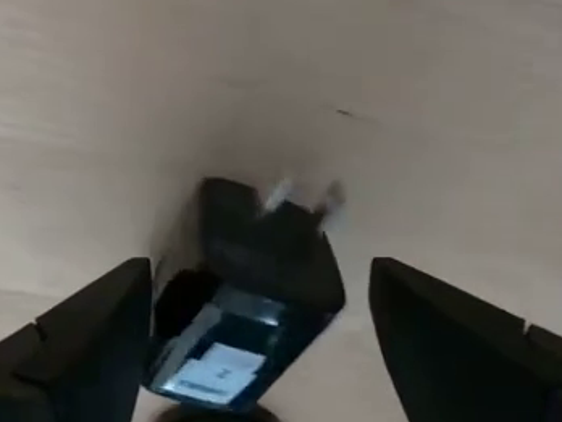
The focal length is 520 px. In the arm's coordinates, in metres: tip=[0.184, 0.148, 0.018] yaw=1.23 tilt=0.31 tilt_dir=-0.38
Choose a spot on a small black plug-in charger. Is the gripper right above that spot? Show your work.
Small black plug-in charger: at (247, 291)
Spot straight below the gripper: (259, 277)
Offset right in the image ≈ -0.003 m
Offset up in the image ≈ 0.009 m (as if seen from straight overhead; perspective puts the point's pixel below the landing spot)
Image right, in the arm's axes = (cos(yaw), sin(yaw)) = (cos(1.23), sin(1.23)) = (0.334, 0.942)
Image up, in the arm's axes = (-sin(yaw), cos(yaw)) = (-0.942, 0.334)
Move = offset right · image right + offset up · image up = -0.003 · (0.334, 0.942) + 0.009 · (-0.942, 0.334) = (-0.009, 0.000) m
Target = tip + move = (0.184, 0.148) + (-0.009, 0.000) = (0.175, 0.148) m
Distance to move = √((-0.009)² + 0.000²) = 0.009 m
Lined up (within 0.02 m)? 0.009 < 0.02, so yes
